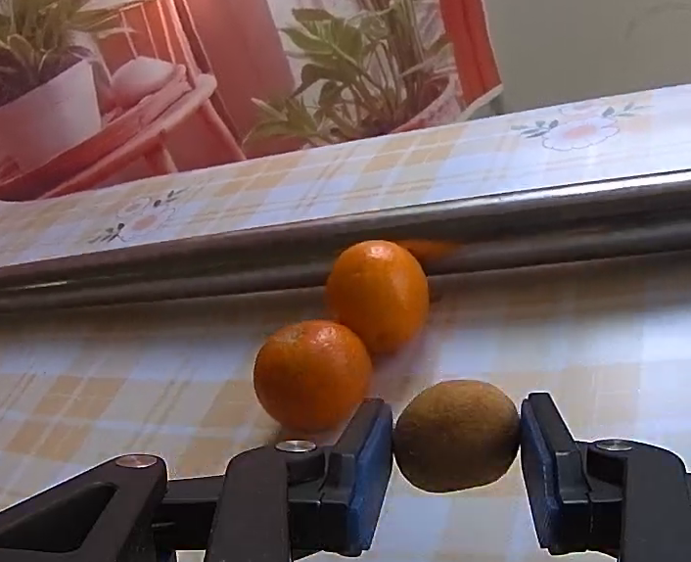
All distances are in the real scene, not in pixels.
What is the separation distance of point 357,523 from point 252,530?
2.2 cm

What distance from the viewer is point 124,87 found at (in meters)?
0.83

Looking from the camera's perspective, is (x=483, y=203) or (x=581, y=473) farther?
(x=483, y=203)

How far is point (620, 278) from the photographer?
0.24 metres

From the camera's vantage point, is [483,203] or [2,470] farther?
[2,470]

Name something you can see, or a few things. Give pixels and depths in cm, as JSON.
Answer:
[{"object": "kiwi", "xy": [457, 446], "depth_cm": 12.8}]

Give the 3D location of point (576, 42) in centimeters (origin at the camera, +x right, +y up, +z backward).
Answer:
(41.3, 43.4, -123.5)

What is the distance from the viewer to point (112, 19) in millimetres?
800

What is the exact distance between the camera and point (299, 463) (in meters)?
0.10

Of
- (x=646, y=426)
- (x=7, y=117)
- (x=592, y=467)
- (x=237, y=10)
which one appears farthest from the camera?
(x=237, y=10)

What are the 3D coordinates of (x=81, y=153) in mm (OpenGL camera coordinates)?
(-313, 145, -814)

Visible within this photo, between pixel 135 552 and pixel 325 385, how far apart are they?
14.5 cm

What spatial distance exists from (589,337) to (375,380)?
0.240ft

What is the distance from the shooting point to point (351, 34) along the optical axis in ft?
3.31

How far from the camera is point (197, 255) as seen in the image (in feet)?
1.06

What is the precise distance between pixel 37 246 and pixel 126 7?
429 mm

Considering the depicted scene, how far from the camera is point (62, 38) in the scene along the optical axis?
770 millimetres

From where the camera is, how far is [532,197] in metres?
0.25
